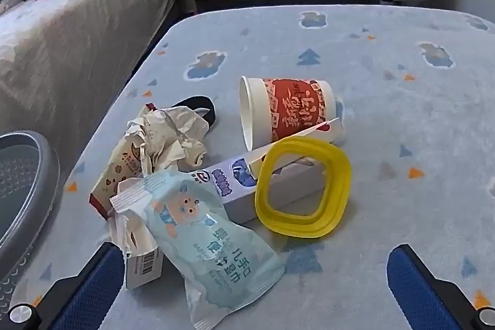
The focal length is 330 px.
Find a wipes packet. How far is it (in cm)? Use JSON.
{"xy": [227, 265], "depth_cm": 19.7}
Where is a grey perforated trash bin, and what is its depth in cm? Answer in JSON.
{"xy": [8, 183], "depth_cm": 39.9}
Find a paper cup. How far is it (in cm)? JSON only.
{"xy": [278, 108], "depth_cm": 28.0}
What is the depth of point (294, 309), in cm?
20.2
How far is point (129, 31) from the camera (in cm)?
111.8
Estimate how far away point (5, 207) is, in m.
0.40
